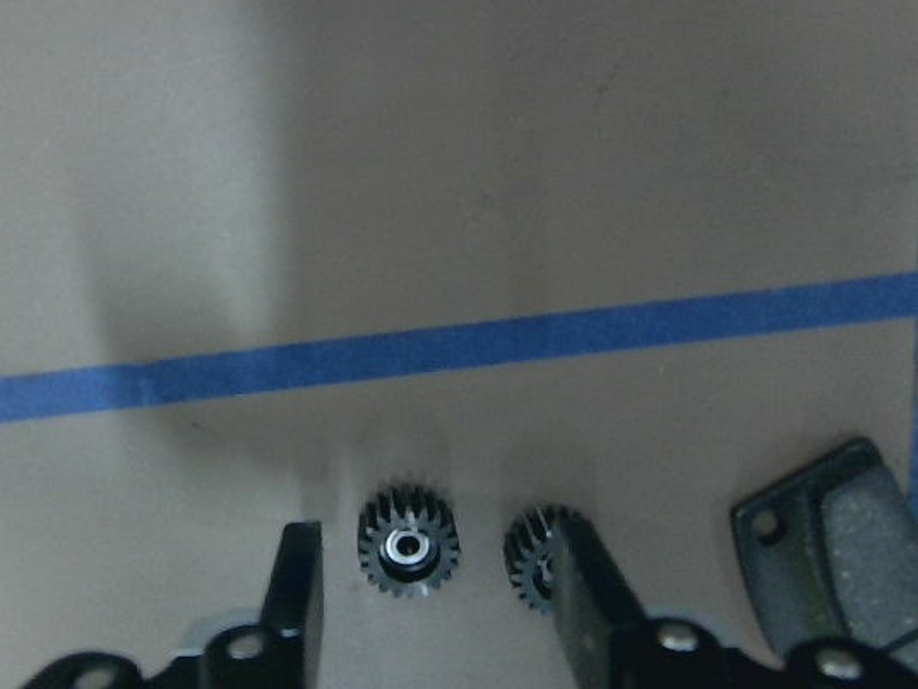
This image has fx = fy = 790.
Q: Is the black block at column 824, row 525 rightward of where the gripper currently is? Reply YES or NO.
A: YES.
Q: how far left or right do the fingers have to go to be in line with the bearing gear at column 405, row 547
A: 0.6 cm to the left.
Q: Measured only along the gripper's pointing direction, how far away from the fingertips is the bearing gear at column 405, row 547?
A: 1.2 cm.
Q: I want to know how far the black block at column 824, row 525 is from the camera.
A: 17.1 cm.
